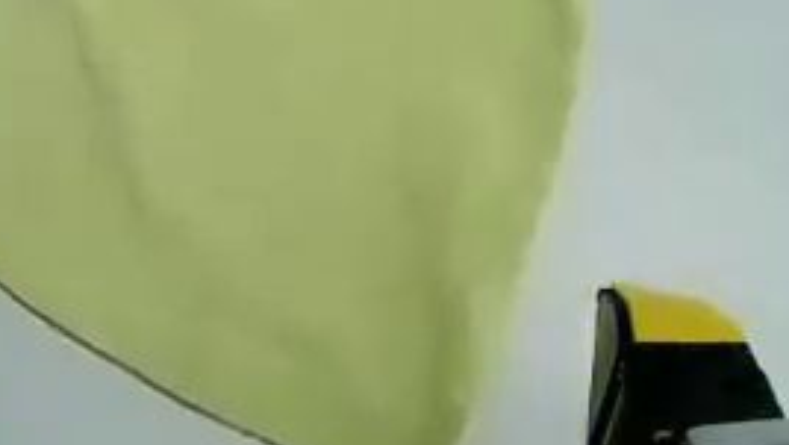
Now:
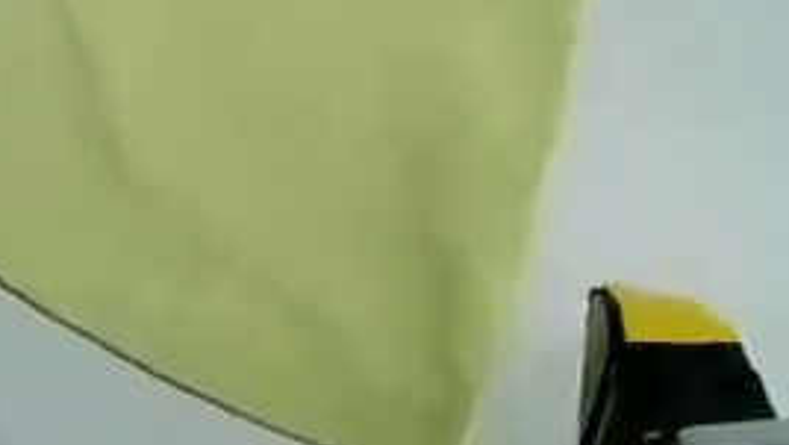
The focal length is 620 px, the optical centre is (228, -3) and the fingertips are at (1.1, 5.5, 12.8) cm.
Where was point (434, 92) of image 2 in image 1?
[436, 142]
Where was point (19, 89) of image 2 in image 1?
[39, 116]
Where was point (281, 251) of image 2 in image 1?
[287, 284]
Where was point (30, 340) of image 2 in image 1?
[45, 357]
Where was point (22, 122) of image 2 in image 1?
[41, 148]
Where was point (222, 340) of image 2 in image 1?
[229, 363]
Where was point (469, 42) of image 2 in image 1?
[472, 95]
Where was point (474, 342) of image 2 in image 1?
[466, 373]
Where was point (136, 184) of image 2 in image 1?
[151, 211]
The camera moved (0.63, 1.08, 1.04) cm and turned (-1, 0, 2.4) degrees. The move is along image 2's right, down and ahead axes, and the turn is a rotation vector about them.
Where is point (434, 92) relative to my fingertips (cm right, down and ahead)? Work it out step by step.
In image 1: (436, 142)
Lens distortion: too large to triangulate
Depth by eye ≈ 16.3 cm
Right of the camera ≈ 5.7 cm
Down from the camera ≈ 2.6 cm
From the fingertips = (right, down, depth) - fingertips = (5.7, 2.6, 16.3) - (1.1, 5.5, 12.8) = (4.6, -2.9, 3.5) cm
Would the fingertips close on that exact spot? no
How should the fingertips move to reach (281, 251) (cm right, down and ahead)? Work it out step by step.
In image 1: (287, 284)
Lens distortion: too large to triangulate
Depth by eye ≈ 14.5 cm
Right of the camera ≈ 1.3 cm
Down from the camera ≈ 6.3 cm
From the fingertips = (right, down, depth) - fingertips = (1.3, 6.3, 14.5) - (1.1, 5.5, 12.8) = (0.2, 0.8, 1.7) cm
Would the fingertips close on that exact spot? no
